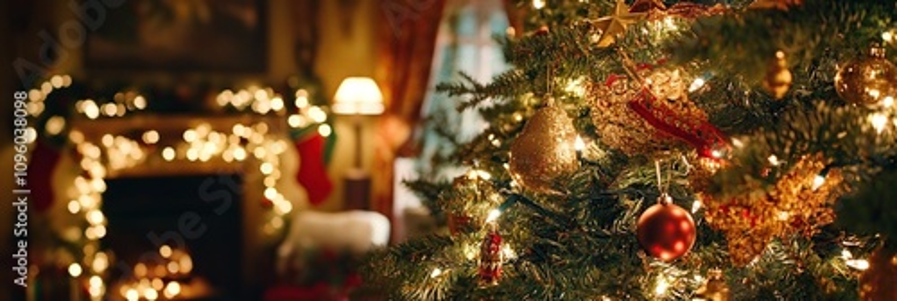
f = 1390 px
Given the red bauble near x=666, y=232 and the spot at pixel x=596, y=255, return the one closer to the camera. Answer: the red bauble near x=666, y=232
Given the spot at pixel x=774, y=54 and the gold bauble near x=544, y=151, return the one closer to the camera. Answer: the spot at pixel x=774, y=54
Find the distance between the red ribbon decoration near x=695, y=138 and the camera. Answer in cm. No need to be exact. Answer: 175 centimetres
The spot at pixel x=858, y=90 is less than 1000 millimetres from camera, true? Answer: no
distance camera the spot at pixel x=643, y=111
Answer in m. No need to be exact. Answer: 1.76 metres
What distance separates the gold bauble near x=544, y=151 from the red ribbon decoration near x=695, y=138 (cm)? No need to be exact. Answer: 20 centimetres
